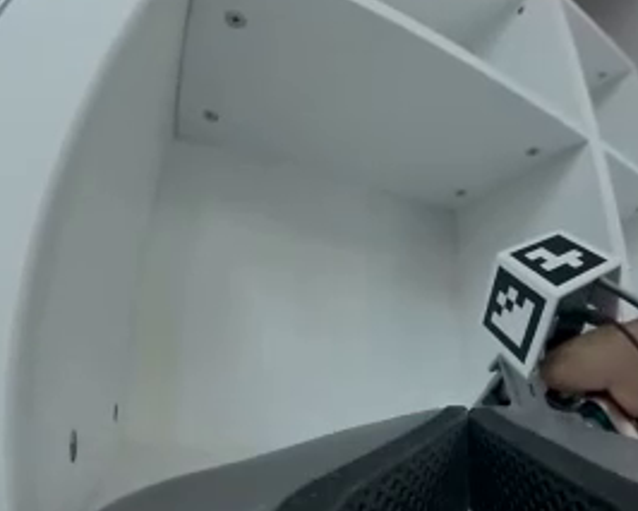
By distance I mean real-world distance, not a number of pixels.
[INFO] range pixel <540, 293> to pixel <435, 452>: 14.3 cm
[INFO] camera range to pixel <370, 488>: 7.1 cm
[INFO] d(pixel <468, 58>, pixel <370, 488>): 29.3 cm
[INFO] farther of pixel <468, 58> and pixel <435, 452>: pixel <468, 58>
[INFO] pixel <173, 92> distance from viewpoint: 31.8 cm
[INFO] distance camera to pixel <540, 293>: 18.6 cm
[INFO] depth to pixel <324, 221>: 44.0 cm
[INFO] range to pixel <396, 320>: 44.1 cm
